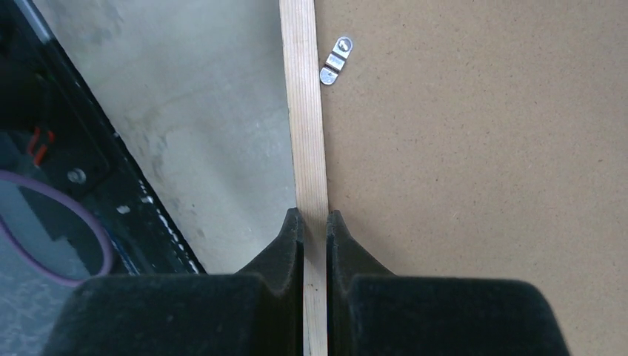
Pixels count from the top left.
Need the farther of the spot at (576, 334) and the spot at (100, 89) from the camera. the spot at (100, 89)
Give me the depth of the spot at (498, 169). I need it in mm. 157 mm
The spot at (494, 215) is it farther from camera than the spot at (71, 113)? no
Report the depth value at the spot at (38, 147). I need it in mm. 301 mm
